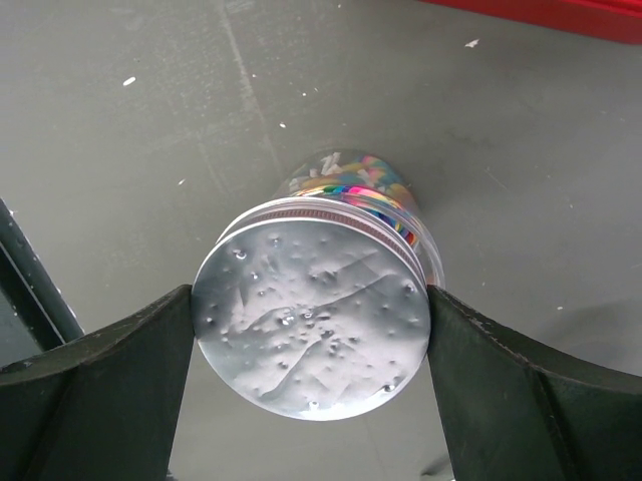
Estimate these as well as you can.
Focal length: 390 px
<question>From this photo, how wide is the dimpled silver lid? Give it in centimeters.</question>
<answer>The width of the dimpled silver lid is 8.0 cm.</answer>
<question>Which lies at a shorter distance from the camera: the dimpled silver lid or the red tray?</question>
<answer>Of the dimpled silver lid and the red tray, the shallower in depth is the dimpled silver lid.</answer>
